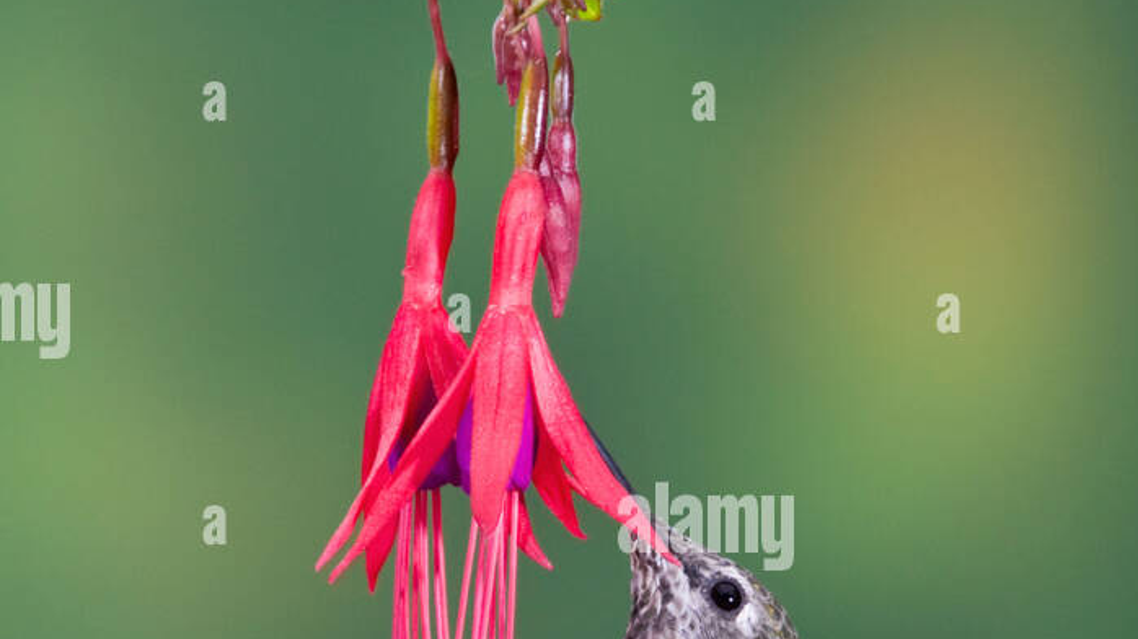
1. How far apart are the drooping flower bud located at (561, 185) and the red flower located at (498, 473) in real space, point to point in cm? Leave out the unit.
3
2. Find the distance between the drooping flower bud located at (561, 185) and the camera. (Unit: cm) Leave out the unit.
30
